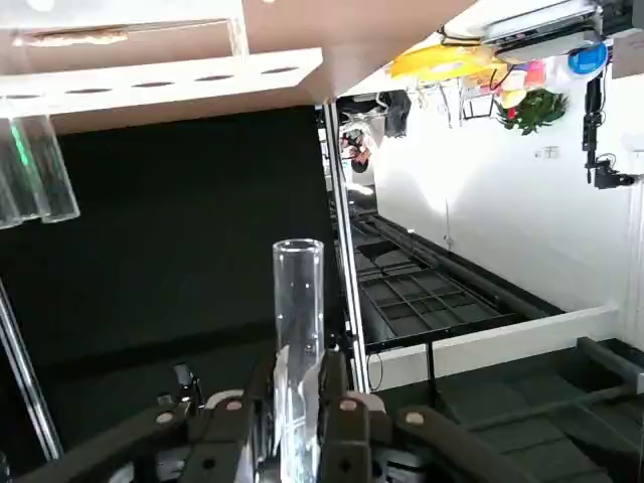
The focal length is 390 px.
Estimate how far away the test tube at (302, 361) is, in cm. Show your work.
Physical span ~ 1.6 cm
Endpoints: (277, 361), (321, 361)
Span in the image = 321 - 277 = 44 px
Depth = focal length * physical span / span in the image = 390 * 1.6 / 44 = 14.2 cm
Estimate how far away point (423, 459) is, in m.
0.093
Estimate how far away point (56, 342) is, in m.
1.327
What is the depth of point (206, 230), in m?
1.339
